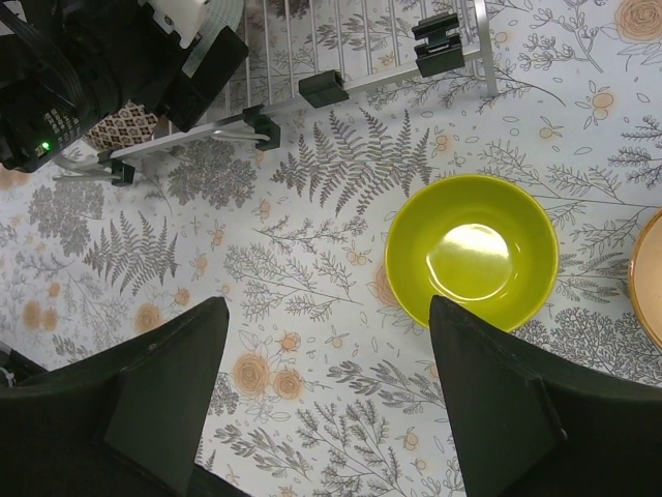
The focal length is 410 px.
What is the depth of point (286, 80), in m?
0.408
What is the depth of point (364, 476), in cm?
34.0
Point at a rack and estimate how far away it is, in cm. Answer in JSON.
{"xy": [261, 93], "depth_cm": 41.9}
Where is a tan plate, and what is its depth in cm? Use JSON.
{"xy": [644, 284], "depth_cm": 24.5}
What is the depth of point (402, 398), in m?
0.333
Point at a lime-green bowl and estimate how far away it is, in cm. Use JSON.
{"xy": [472, 240], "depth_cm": 31.3}
